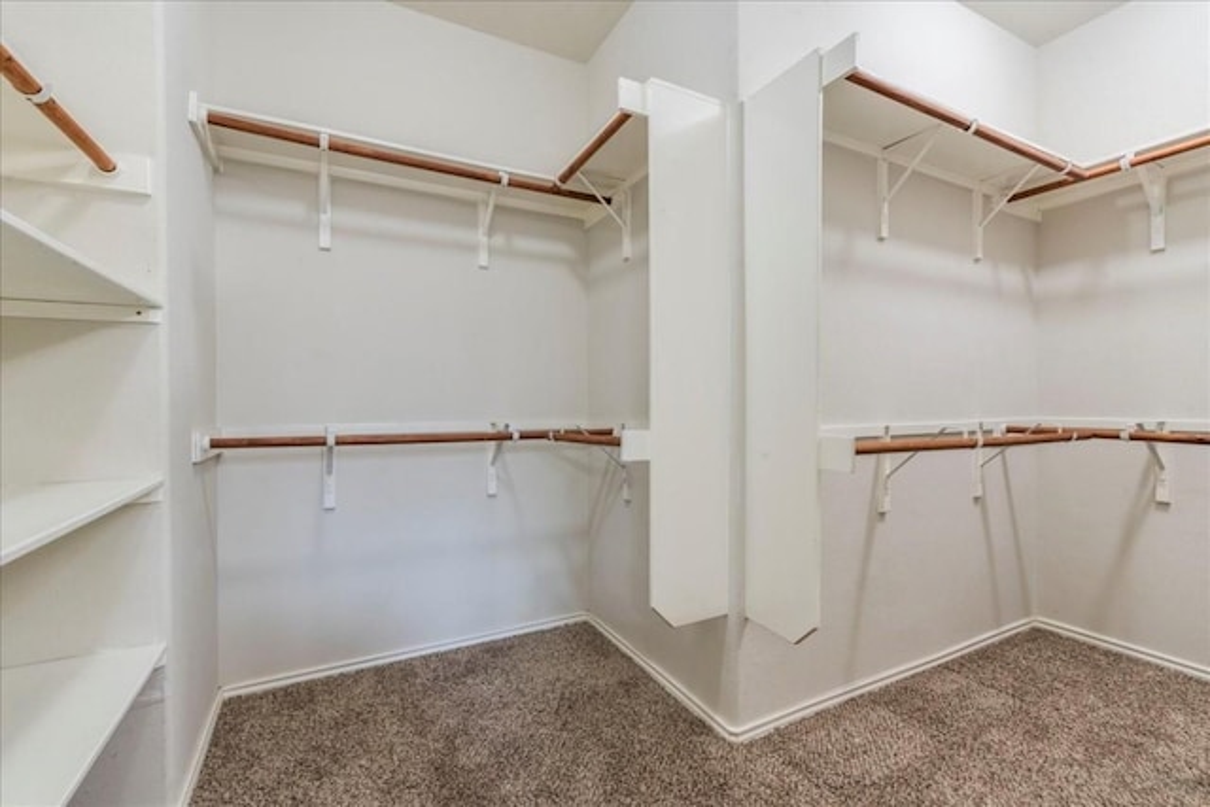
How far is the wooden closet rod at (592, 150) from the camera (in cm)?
182.9
